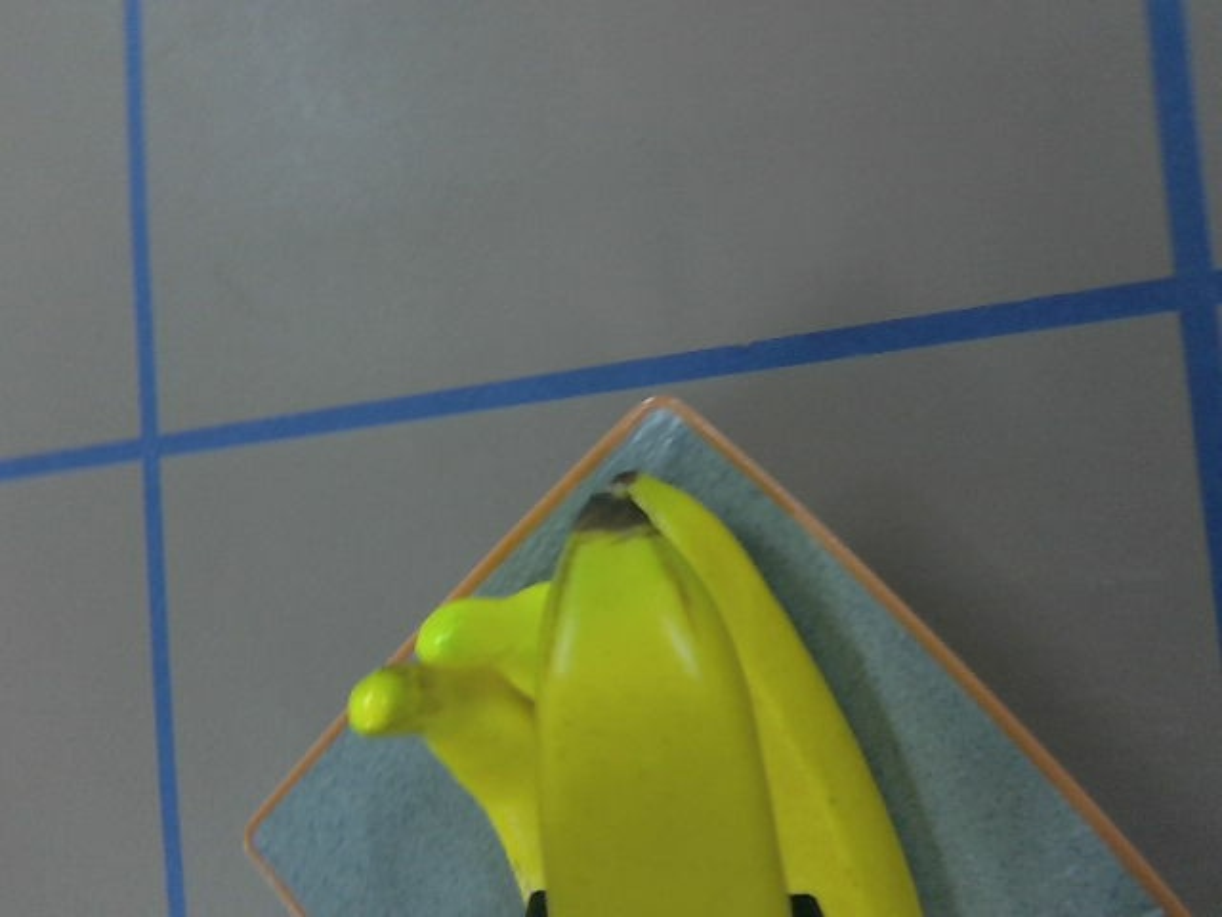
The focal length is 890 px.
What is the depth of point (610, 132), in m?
0.325
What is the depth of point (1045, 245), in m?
0.274
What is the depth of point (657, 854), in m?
0.125
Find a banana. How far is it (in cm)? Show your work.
Pixel: (655, 810)
Endpoints: (537, 720), (748, 699)
Size in the image = √((748 - 537)² + (720 - 699)²) = 212 px
Actual size ≈ 3.3 cm
Distance = focal length · actual size / size in the image = 890 · 3.3 / 212 = 13.9 cm
